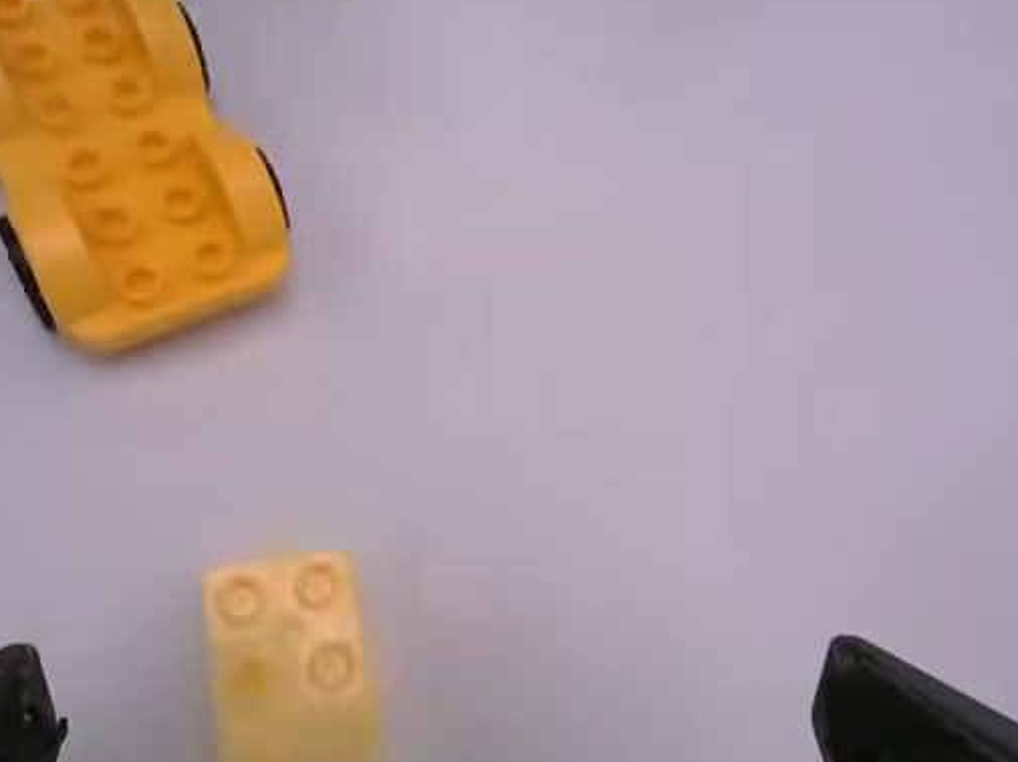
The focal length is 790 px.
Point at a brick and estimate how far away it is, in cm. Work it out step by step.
Location: (289, 670)
Endpoints: (209, 683), (371, 660)
Span in pixels = √((371 − 209)² + (683 − 660)²) = 164 px
Actual span ≈ 3.2 cm
Depth = focal length × actual span / span in pixels = 790 × 3.2 / 164 = 15.4 cm
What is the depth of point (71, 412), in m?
0.182
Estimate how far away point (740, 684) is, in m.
0.199
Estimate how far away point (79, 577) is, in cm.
17.1
